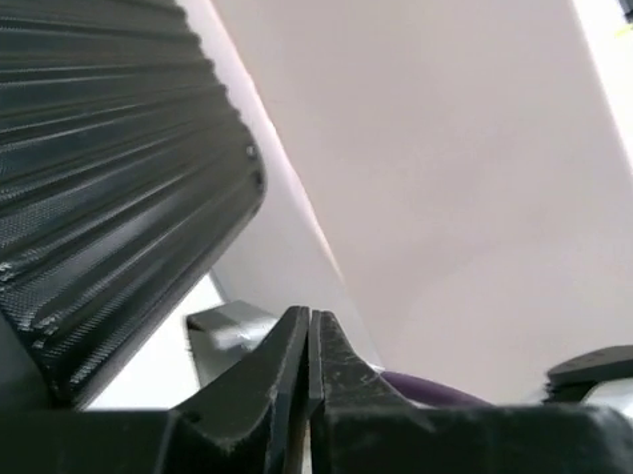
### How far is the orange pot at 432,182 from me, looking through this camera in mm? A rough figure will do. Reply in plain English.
The camera can't see the orange pot from here.

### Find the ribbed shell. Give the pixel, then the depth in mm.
60,135, 202 mm

